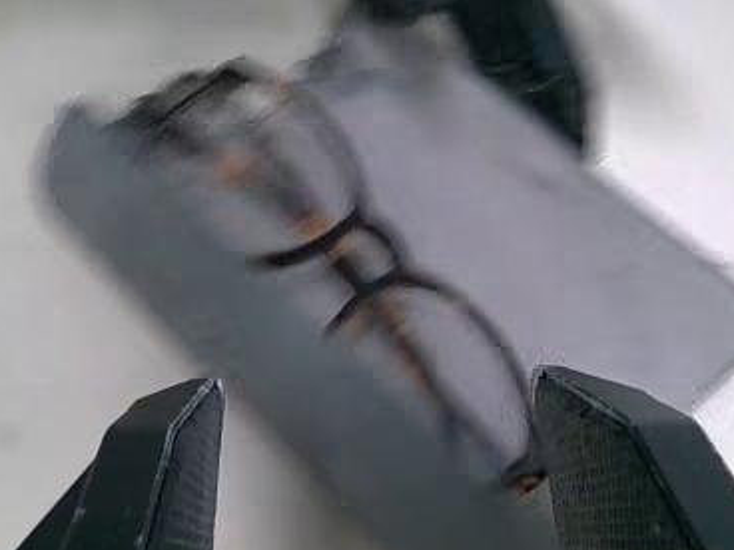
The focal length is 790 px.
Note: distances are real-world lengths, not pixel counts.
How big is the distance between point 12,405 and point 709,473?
5.60 inches

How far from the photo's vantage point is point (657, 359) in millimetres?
184

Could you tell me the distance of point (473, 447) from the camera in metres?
0.162

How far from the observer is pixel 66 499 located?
2.62 inches

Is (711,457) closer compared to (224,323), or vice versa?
(711,457)

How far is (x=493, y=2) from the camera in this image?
23.9 cm

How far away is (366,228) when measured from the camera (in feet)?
0.627

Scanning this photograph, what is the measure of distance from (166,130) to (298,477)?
9.1 cm

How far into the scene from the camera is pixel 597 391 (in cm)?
9.0

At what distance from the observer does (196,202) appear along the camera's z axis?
18.3 cm

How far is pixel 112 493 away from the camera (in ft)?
0.219

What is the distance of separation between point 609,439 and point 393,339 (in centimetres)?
9.5

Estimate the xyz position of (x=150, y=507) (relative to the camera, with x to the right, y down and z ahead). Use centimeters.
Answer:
(-1.9, 2.0, 6.6)

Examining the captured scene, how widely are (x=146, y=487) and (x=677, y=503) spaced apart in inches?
1.81

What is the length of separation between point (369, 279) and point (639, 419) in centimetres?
10.8

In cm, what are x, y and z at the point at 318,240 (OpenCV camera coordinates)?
(-1.2, -0.8, 18.6)

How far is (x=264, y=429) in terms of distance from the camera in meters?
0.178

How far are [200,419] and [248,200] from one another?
0.110 metres

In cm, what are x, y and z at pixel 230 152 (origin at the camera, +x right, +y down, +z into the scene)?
(-3.4, -3.0, 19.6)
